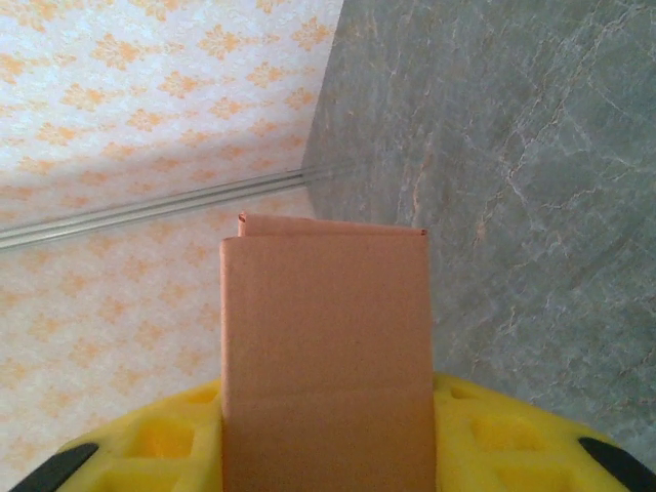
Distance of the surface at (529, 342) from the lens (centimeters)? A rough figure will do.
33cm
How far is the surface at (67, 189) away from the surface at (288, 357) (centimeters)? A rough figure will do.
81cm
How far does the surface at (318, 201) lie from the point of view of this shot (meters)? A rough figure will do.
0.86m
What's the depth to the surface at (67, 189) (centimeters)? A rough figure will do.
72cm
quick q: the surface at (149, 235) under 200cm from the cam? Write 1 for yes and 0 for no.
1
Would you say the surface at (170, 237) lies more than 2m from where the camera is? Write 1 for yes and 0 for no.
0
